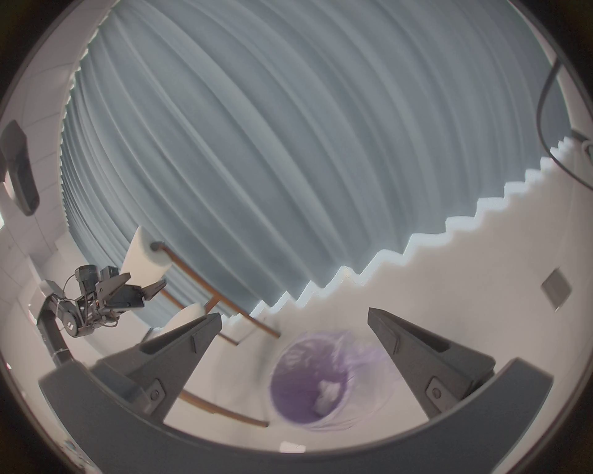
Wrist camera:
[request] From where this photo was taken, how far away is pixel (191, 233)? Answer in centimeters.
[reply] Looks like 77.4 cm.
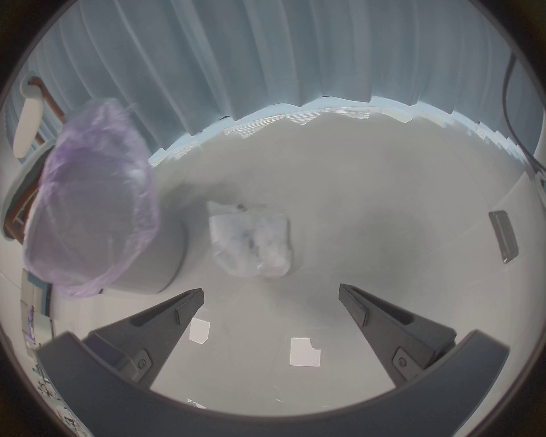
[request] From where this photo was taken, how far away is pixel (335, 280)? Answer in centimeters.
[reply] Looks like 16.0 cm.
